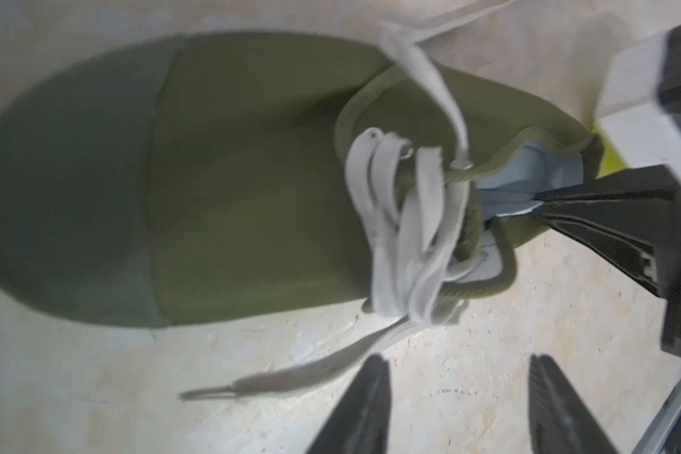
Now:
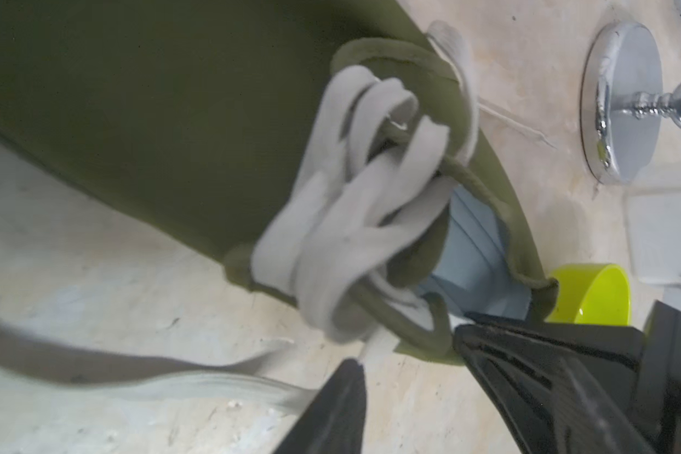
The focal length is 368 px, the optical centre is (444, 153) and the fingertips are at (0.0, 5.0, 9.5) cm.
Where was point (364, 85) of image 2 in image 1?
[367, 159]
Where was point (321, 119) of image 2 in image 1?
[356, 200]
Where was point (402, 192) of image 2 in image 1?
[432, 219]
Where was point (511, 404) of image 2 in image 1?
[595, 242]
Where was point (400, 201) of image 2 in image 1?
[435, 226]
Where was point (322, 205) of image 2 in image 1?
[391, 261]
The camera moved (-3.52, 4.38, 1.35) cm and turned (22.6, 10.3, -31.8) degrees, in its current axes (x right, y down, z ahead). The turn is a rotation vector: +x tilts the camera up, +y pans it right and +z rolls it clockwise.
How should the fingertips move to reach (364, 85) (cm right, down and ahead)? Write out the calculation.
Same point in image 1: (367, 159)
Lens distortion: small
With the camera's turn undone = (367, 159) rotated by (-22.6, -10.3, 31.8) degrees = (257, 241)
Disparity in y = 241 - 85 = 156 px
Pixels from centre = 241 - 153 = 88 px
Depth = (focal length × move down - pixels from centre × move ahead) / disparity = (368 × 4.38 - 88 × 1.35) / 156 = (1611.84 - 118.8) / 156 = 1493.04 / 156 = 9.6 cm
Right of the camera = (x - centre x) × depth / focal length = (364 - 444) × 9.6 / 368 = -2.1 cm
Down from the camera = (y - centre y) × depth / focal length = (85 - 153) × 9.6 / 368 = -1.8 cm
Offset = (right, down, depth) - fingertips = (-2.1, -1.8, 9.6) - (0.0, 5.0, 9.5) = (-2.1, -6.8, 0.1) cm
Between the fingers? no
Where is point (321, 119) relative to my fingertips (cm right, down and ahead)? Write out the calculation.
Same point in image 1: (356, 200)
Lens distortion: small
With the camera's turn undone = (356, 200) rotated by (-22.6, -10.3, 31.8) degrees = (212, 277)
Disparity in y = 277 - 119 = 158 px
Pixels from centre = 277 - 153 = 124 px
Depth = (focal length × move down - pixels from centre × move ahead) / disparity = (368 × 4.38 - 124 × 1.35) / 158 = (1611.84 - 167.4) / 158 = 1444.44 / 158 = 9.1 cm
Right of the camera = (x - centre x) × depth / focal length = (321 - 444) × 9.1 / 368 = -3.0 cm
Down from the camera = (y - centre y) × depth / focal length = (119 - 153) × 9.1 / 368 = -0.8 cm
Offset = (right, down, depth) - fingertips = (-3.0, -0.8, 9.1) - (0.0, 5.0, 9.5) = (-3.0, -5.8, -0.4) cm
Between the fingers? no
